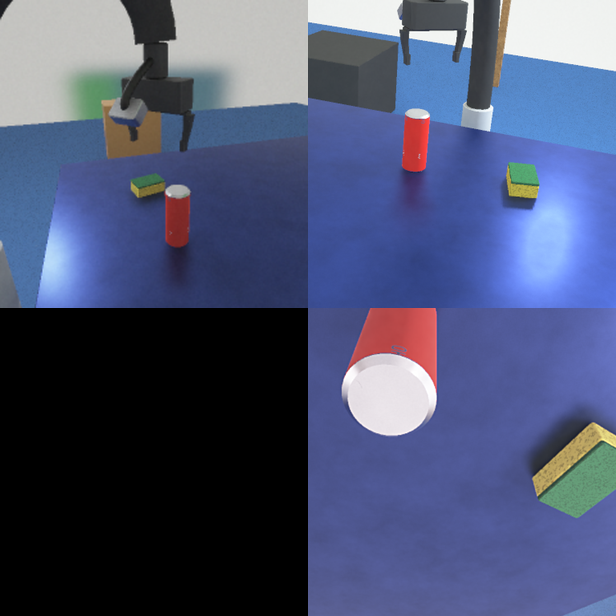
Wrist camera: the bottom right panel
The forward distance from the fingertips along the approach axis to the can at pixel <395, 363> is 10 cm.
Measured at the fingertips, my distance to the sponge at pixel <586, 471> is 29 cm.
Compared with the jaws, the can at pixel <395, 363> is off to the left.
